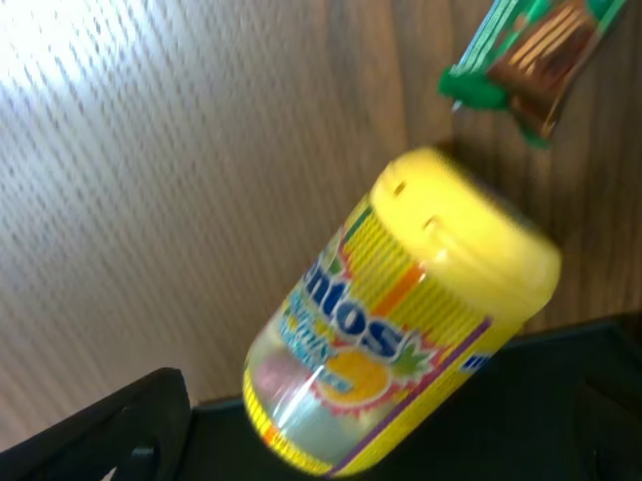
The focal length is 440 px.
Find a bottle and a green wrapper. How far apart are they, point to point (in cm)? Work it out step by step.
Bottle: at (399, 307), depth: about 10.4 cm
Green wrapper: at (531, 54), depth: about 11.3 cm
Offset in the image plane: about 7.4 cm
Depth offset = 11.3 - 10.4 = 0.9 cm
Total distance = sqrt(offset in the image plane^2 + depth offset^2) = sqrt(7.4^2 + 0.9^2) = 7.5 cm
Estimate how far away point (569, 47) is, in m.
0.112
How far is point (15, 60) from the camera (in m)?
0.124
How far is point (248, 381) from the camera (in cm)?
13.1
